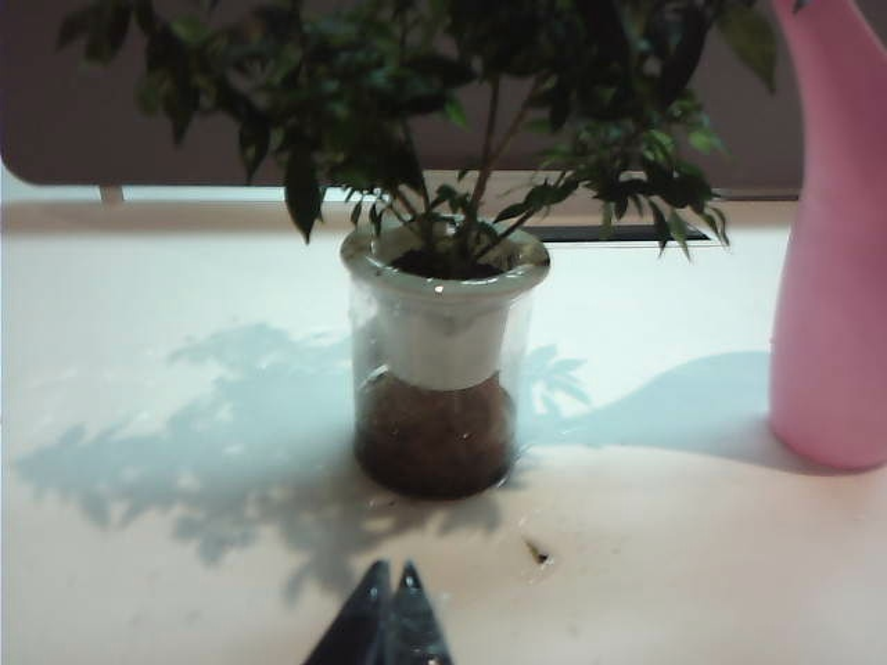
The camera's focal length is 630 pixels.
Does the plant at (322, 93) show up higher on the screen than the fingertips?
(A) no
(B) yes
(B) yes
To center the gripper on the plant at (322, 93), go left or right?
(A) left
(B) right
(A) left
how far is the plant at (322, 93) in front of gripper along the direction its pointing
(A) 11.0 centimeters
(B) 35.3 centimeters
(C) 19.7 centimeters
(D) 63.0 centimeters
(C) 19.7 centimeters
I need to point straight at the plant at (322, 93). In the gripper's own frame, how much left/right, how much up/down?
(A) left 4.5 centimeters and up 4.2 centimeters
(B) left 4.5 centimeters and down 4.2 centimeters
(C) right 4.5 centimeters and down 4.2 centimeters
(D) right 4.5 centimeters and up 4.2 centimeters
(A) left 4.5 centimeters and up 4.2 centimeters
